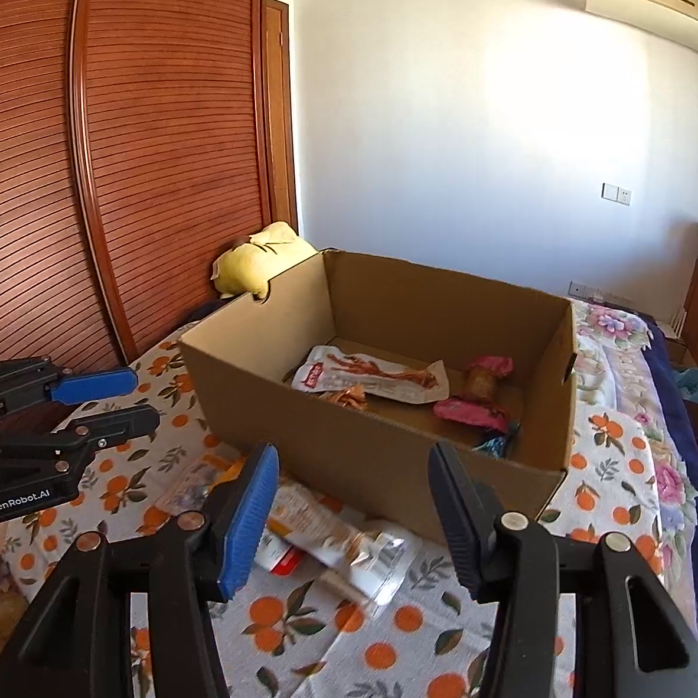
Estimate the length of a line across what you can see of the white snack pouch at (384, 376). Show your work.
Physical size ≈ 16.4 cm
Edge pixels: (301, 367), (448, 383)
Size in pixels = sqrt((448 - 301)^2 + (383 - 367)^2) = 148 px
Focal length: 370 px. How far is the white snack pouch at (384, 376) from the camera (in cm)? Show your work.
Depth = focal length * physical size / size in pixels = 370 * 16.4 / 148 = 41.0 cm
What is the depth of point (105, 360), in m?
0.82
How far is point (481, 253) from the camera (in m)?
1.87
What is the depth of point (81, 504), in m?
0.27
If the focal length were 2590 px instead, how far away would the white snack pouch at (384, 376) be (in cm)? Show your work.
Depth = focal length * physical size / size in pixels = 2590 * 16.4 / 148 = 287.0 cm
